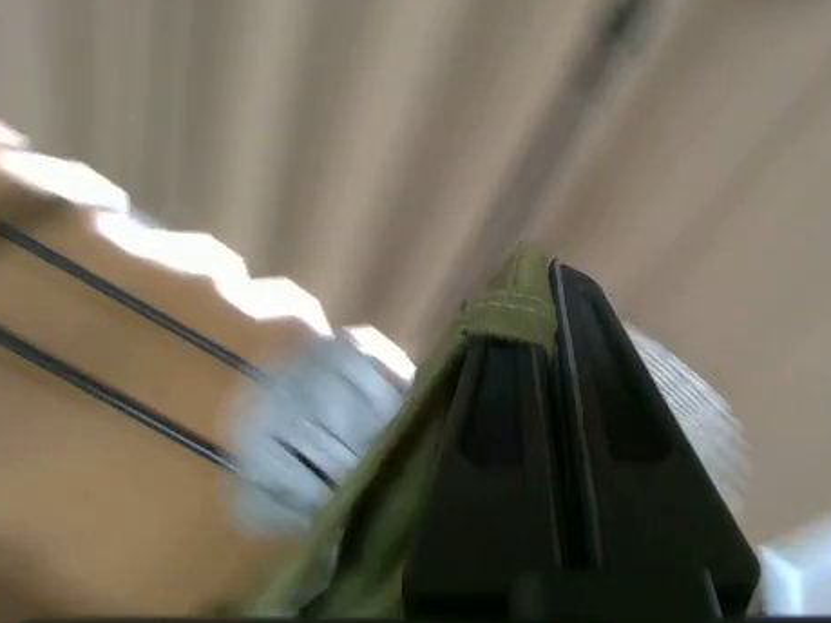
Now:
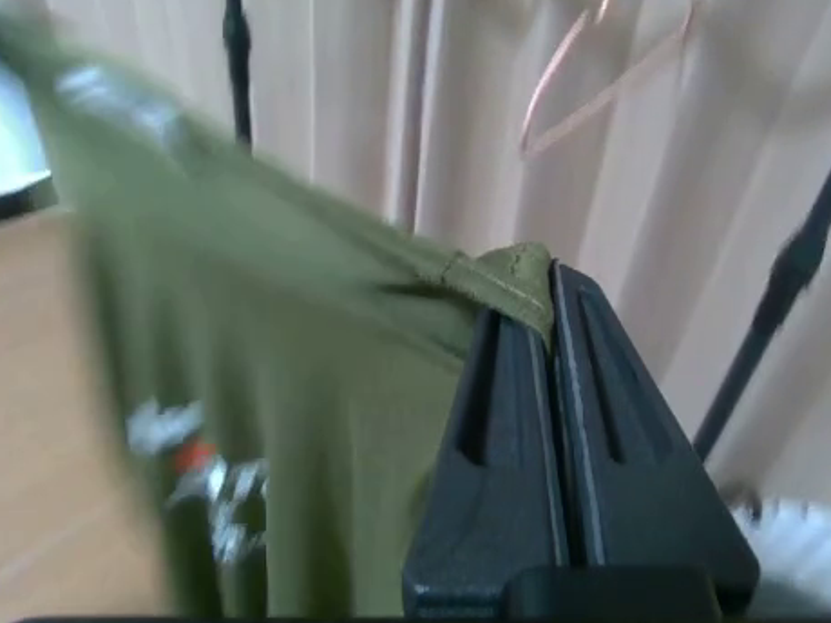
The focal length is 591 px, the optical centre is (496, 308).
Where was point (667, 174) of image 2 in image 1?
out of view
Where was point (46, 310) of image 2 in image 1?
out of view
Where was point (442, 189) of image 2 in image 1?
out of view
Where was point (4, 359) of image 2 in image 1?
out of view
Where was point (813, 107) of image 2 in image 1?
out of view
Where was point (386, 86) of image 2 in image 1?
out of view
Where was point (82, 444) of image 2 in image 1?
out of view
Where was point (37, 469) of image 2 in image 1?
out of view
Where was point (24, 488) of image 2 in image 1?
out of view
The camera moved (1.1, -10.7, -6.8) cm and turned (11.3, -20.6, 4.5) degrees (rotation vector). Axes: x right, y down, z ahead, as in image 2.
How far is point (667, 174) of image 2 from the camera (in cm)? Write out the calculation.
Same point in image 1: out of view, so can't triangulate
Estimated depth ≈ 75.4 cm
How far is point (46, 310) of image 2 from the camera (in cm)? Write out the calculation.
Same point in image 1: out of view, so can't triangulate
Estimated depth ≈ 132.7 cm
